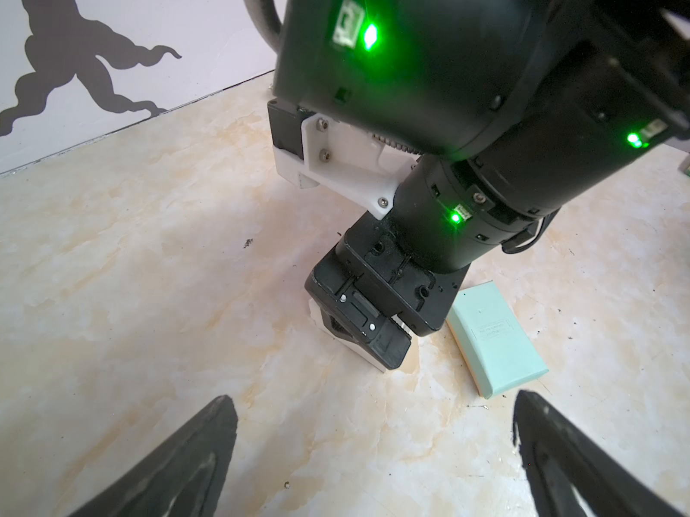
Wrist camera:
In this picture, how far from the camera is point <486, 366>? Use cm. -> It's about 21.3 cm away.
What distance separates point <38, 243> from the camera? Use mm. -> Close to 325 mm.
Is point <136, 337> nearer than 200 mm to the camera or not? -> no
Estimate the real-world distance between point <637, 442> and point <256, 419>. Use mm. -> I get 289 mm.
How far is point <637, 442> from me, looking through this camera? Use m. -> Looks like 0.205 m.
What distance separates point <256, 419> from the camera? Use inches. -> Its depth is about 8.9 in.
